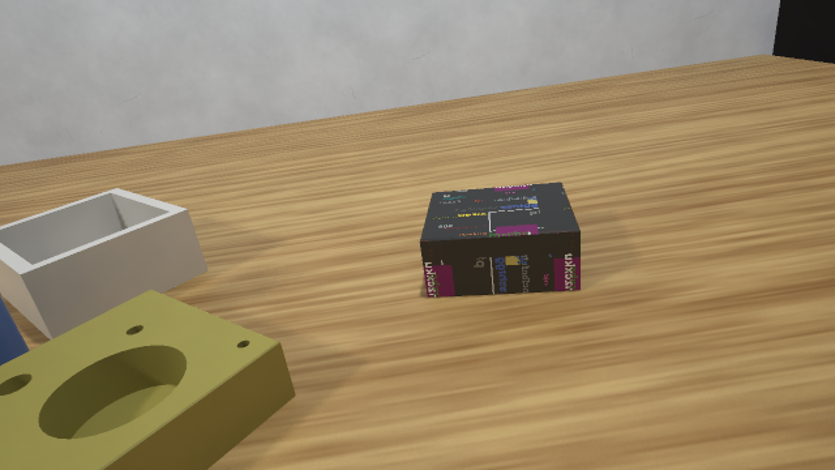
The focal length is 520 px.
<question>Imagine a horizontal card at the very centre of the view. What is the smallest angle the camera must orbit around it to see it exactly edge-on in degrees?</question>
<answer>24°</answer>
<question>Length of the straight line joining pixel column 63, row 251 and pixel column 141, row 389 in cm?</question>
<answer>16.9 cm</answer>
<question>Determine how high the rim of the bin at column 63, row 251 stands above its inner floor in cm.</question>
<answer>3.1 cm</answer>
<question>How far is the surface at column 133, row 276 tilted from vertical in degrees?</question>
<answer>0°</answer>
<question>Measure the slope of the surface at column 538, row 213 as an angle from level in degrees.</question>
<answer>0°</answer>
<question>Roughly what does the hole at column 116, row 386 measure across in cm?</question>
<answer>4.3 cm</answer>
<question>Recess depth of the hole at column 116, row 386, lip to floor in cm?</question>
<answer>1.8 cm</answer>
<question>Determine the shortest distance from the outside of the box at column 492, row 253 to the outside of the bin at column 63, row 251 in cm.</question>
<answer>12.8 cm</answer>
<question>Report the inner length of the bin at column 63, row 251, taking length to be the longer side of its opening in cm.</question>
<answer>8.0 cm</answer>
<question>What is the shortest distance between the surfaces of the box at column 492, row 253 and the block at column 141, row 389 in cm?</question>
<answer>7.4 cm</answer>
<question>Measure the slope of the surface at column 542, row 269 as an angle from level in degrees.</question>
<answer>90°</answer>
